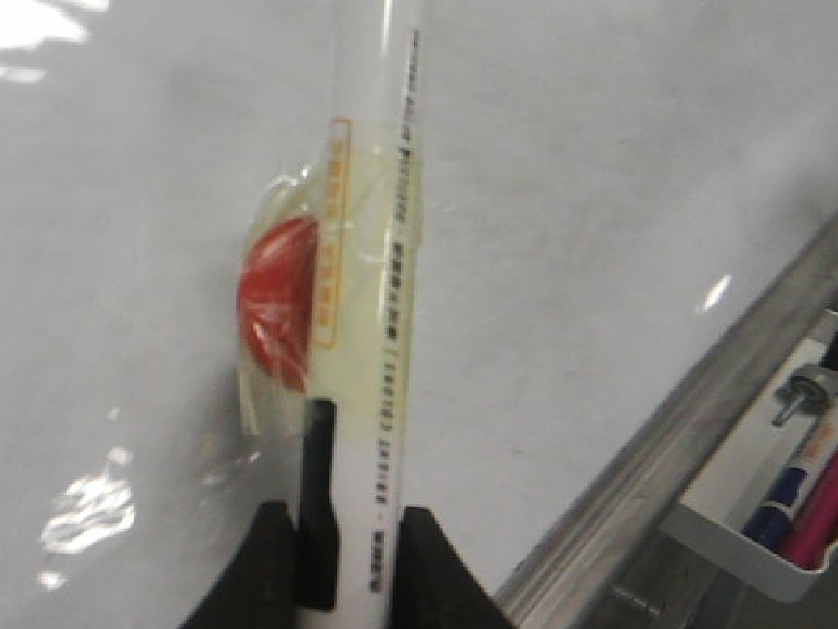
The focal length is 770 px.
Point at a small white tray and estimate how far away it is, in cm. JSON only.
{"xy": [737, 470], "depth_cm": 41.8}
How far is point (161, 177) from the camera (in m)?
0.160
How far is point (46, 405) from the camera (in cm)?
13.9
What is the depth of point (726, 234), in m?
0.260
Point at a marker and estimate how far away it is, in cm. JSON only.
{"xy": [370, 312], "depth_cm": 10.7}
